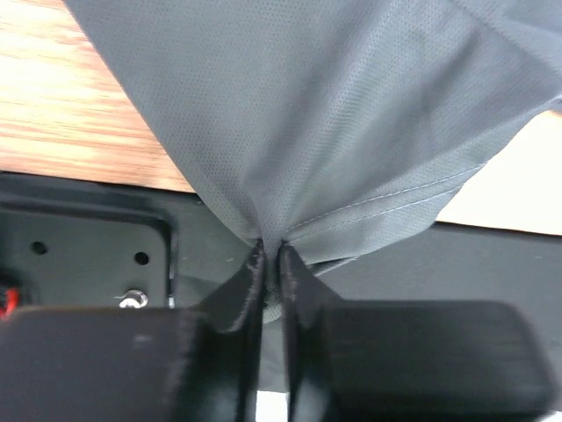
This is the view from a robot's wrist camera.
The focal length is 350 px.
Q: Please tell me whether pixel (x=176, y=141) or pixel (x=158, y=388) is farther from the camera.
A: Looks like pixel (x=176, y=141).
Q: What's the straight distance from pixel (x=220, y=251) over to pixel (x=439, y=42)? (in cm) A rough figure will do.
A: Estimated: 12 centimetres.
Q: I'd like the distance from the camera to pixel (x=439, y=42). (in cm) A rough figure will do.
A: That's 12 centimetres.
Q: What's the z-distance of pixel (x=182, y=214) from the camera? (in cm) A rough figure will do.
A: Close to 14 centimetres.
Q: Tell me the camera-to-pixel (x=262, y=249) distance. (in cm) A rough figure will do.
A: Roughly 14 centimetres.
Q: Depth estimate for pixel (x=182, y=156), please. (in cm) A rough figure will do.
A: 13 centimetres or so.
